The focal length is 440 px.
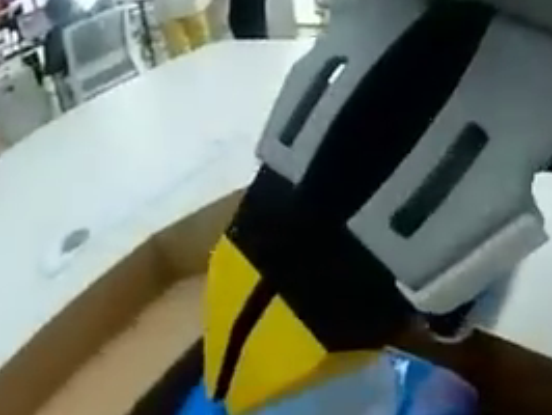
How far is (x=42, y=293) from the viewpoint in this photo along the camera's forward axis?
0.378 meters

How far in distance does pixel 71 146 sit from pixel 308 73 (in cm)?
71.0

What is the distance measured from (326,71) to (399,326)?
66 mm

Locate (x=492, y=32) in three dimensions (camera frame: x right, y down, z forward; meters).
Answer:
(0.041, -0.038, 0.077)

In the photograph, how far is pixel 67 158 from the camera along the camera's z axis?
26.31 inches

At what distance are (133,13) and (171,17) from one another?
1.022ft

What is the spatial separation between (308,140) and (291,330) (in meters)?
0.046

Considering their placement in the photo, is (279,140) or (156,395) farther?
(156,395)

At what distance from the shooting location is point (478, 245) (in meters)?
0.075

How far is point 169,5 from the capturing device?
2673mm

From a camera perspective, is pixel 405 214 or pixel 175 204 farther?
pixel 175 204

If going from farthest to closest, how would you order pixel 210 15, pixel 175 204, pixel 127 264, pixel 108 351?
pixel 210 15
pixel 175 204
pixel 127 264
pixel 108 351

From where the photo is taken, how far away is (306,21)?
4.379 metres

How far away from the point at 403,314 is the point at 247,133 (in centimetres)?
49.2

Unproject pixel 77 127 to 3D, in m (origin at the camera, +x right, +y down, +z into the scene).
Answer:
(-0.401, -0.169, 0.807)

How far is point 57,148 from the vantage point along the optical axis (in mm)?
733

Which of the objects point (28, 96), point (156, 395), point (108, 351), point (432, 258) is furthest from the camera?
point (28, 96)

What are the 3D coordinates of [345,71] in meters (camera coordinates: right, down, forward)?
(0.016, -0.034, 0.104)

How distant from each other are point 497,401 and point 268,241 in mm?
118

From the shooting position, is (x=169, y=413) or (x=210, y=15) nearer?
(x=169, y=413)

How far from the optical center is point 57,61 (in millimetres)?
2533

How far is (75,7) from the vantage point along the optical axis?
2.392 metres

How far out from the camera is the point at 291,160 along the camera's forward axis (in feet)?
0.358
